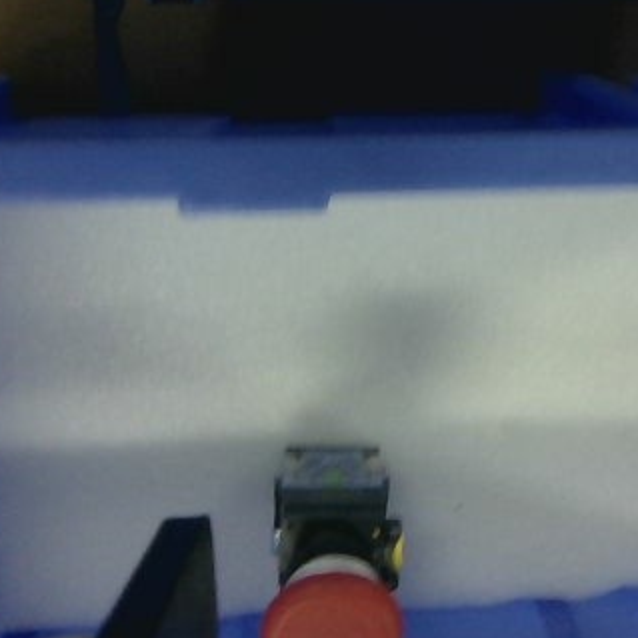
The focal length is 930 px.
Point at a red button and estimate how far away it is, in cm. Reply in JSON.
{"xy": [335, 625], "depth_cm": 25.9}
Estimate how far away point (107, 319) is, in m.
0.304
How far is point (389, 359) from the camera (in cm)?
31.7
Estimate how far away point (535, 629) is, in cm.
32.8
